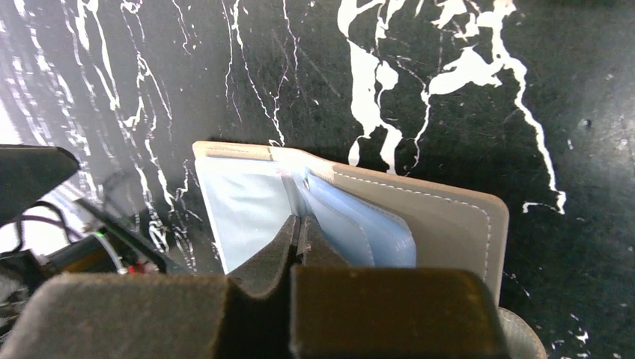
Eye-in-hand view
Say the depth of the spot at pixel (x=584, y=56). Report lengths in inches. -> 2.9 inches.
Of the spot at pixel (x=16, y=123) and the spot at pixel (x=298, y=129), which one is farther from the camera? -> The spot at pixel (x=16, y=123).
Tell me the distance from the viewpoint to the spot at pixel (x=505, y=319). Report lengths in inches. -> 4.4 inches.
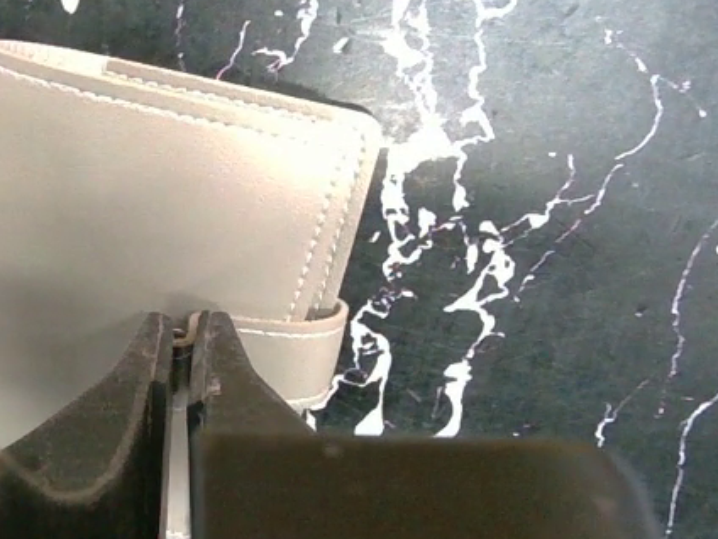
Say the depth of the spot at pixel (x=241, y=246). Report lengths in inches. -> 5.9 inches.
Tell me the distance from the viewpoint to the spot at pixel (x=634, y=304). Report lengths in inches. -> 7.2 inches.
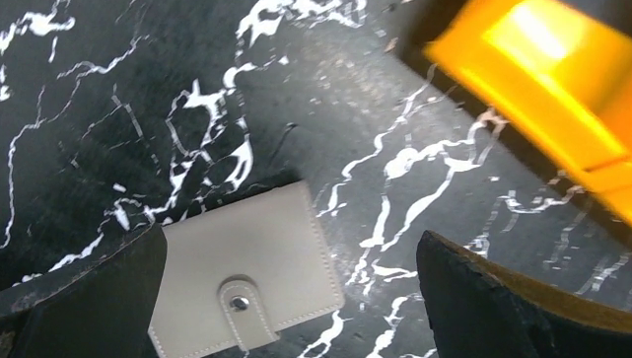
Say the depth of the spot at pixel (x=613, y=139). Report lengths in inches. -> 8.2 inches.
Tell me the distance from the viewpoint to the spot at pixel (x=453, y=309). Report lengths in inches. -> 4.6 inches.
